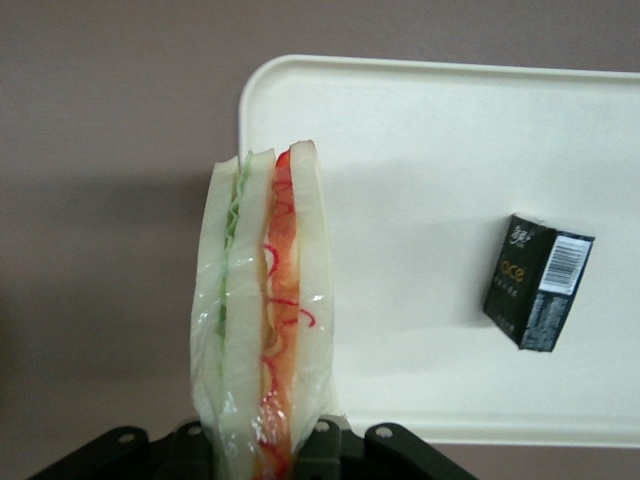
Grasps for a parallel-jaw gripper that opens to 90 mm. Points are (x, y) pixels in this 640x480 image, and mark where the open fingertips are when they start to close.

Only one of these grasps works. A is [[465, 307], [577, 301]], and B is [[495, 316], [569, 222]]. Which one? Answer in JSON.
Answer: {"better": "A", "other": "finger_hits_object"}

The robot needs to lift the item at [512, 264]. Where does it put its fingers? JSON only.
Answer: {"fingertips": [[492, 337], [535, 209]]}

